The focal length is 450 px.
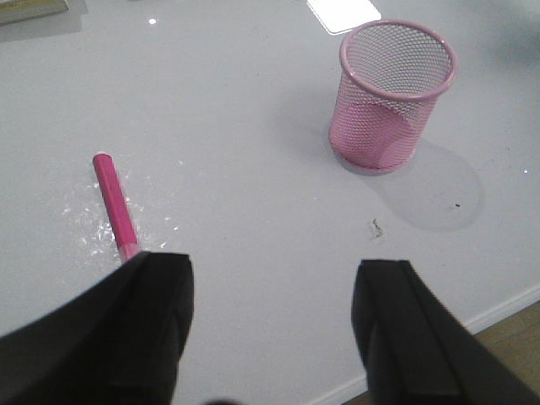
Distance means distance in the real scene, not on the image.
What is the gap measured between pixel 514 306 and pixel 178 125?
0.323 metres

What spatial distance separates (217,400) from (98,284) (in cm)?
23.9

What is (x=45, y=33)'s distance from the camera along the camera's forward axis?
492 mm

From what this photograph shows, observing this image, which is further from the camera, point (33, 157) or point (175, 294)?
point (33, 157)

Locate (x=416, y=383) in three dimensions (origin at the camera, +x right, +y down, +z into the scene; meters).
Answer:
(0.024, 0.030, 0.075)

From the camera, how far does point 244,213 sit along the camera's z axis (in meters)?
0.380

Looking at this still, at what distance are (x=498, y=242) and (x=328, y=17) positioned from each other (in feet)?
1.019

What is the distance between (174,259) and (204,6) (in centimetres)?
47.9

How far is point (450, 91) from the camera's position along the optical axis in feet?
1.498

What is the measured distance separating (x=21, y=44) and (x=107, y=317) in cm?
49.9

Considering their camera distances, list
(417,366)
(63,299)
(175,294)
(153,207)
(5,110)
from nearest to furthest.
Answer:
(417,366) → (175,294) → (63,299) → (153,207) → (5,110)

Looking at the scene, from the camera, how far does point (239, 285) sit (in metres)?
0.348

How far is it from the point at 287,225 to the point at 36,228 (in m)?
0.203

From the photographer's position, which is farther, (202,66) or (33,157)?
(202,66)

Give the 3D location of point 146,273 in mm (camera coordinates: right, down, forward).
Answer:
(-28, 16, 105)

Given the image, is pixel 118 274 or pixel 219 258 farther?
pixel 219 258

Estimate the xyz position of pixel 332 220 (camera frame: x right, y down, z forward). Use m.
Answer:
(0.053, 0.015, 0.378)

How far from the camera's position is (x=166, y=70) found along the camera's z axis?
46.7cm

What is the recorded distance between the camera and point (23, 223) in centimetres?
37.2

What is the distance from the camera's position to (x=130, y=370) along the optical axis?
0.079 metres

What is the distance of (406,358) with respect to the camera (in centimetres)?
8.1

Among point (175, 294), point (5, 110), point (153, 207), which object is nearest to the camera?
point (175, 294)

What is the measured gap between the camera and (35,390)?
6.6cm
